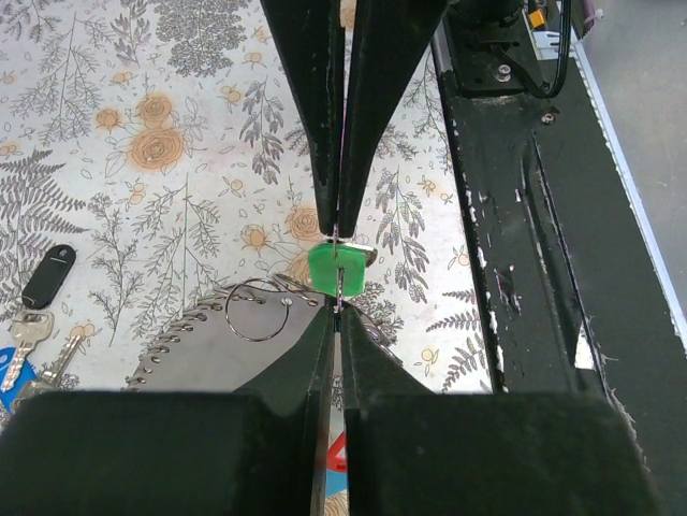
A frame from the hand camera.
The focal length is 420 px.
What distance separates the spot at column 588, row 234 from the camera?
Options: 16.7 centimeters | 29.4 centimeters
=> 29.4 centimeters
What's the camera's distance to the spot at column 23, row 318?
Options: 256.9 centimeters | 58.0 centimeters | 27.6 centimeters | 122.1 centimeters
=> 27.6 centimeters
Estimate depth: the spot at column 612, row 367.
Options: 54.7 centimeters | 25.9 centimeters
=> 25.9 centimeters
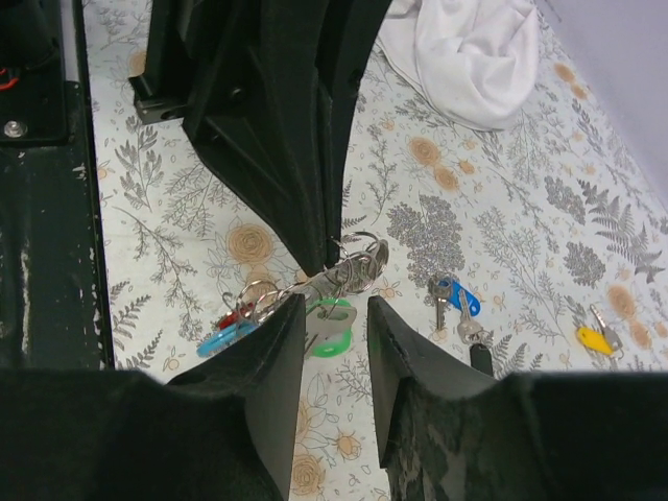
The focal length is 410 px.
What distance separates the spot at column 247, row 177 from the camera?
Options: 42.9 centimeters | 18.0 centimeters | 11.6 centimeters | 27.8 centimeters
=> 18.0 centimeters
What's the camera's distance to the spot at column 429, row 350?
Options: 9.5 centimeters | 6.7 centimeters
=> 9.5 centimeters
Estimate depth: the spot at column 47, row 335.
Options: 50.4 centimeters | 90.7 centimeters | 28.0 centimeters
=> 28.0 centimeters
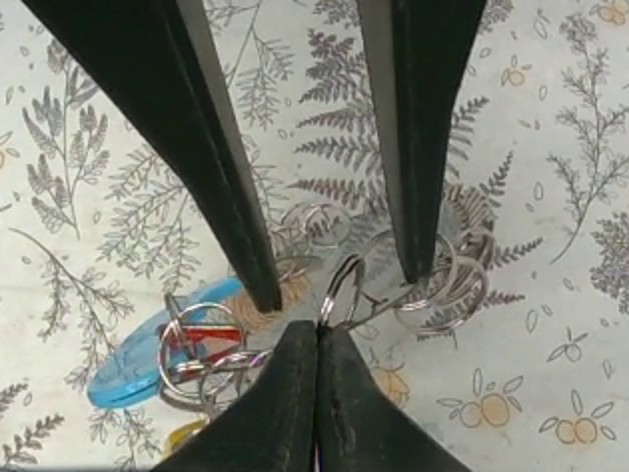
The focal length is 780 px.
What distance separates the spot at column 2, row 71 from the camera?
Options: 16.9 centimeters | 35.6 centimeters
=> 35.6 centimeters
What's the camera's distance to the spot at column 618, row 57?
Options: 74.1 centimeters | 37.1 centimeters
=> 37.1 centimeters
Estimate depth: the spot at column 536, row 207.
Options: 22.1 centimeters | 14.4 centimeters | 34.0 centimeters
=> 34.0 centimeters
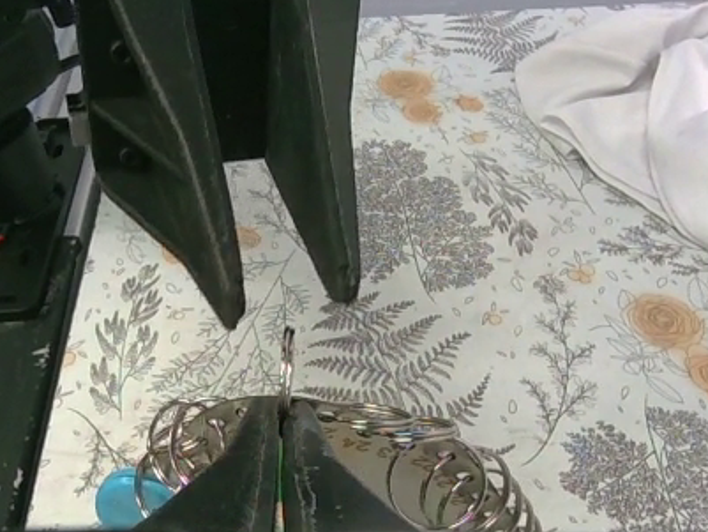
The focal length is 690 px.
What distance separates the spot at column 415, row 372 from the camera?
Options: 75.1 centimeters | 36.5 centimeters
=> 36.5 centimeters
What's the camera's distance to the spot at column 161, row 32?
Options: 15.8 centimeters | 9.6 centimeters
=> 15.8 centimeters
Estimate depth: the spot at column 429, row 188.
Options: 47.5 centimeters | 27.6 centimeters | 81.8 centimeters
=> 47.5 centimeters
